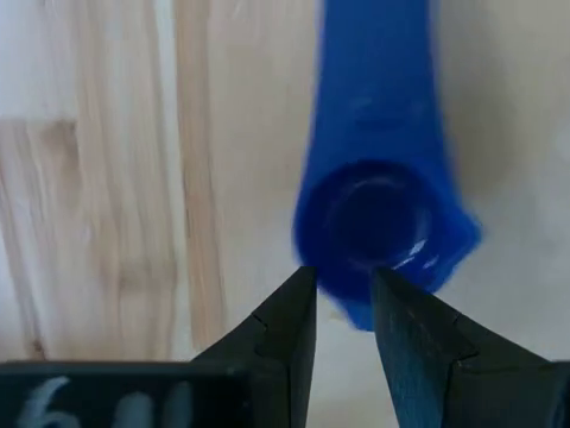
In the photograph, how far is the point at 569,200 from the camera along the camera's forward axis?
127 millimetres

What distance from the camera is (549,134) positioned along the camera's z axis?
0.405 ft

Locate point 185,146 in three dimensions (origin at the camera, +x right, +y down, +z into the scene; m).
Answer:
(-0.038, -0.026, 0.152)

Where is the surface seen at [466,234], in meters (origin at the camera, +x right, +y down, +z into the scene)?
(0.057, 0.007, 0.117)

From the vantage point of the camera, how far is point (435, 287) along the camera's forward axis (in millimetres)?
125

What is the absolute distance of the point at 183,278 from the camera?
168mm

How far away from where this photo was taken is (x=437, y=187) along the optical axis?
11.5 centimetres

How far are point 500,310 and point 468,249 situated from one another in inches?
1.73

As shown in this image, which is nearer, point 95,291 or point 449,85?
point 449,85

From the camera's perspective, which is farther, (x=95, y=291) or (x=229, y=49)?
(x=95, y=291)

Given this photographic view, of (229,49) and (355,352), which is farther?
(355,352)

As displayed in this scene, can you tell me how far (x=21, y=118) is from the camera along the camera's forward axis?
16.3 centimetres

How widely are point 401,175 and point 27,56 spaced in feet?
0.490

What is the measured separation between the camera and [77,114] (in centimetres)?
15.8

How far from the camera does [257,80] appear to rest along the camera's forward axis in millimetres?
140

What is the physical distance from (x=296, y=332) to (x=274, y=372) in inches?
0.81

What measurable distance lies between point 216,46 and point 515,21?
0.330 ft
